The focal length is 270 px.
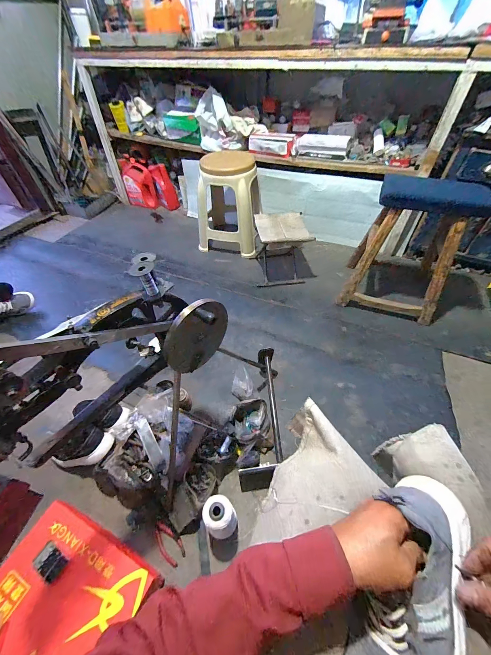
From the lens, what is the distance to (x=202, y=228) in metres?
1.29

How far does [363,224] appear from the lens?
53.14 inches

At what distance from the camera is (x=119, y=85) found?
124.2 cm

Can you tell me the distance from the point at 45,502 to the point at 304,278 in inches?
47.09

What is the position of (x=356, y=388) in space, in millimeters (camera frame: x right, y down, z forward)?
(373, 204, 895)

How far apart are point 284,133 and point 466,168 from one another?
2.514 feet

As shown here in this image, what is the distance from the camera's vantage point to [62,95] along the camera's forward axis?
1345mm

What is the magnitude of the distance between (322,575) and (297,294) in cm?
103.9

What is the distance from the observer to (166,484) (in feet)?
2.14

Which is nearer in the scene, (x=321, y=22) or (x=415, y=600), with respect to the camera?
(x=415, y=600)

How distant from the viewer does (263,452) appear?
768 millimetres

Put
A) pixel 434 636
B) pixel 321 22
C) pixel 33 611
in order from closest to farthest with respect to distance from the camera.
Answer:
pixel 434 636, pixel 33 611, pixel 321 22

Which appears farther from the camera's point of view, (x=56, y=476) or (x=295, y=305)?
(x=295, y=305)

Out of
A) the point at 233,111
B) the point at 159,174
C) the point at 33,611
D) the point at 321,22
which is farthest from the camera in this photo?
the point at 159,174

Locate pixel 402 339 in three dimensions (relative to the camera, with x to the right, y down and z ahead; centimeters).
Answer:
(61.5, 4.8, 103.8)

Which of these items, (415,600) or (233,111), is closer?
(415,600)

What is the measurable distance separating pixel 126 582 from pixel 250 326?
0.77 metres

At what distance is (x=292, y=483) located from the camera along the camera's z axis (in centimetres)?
41.2

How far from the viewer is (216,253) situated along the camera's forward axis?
4.611 feet

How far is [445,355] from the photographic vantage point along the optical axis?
0.97 meters

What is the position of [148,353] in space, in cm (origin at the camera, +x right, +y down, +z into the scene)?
(-18.6, 5.0, 50.9)

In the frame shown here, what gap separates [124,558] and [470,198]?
5.185ft

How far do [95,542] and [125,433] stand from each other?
8.99 inches
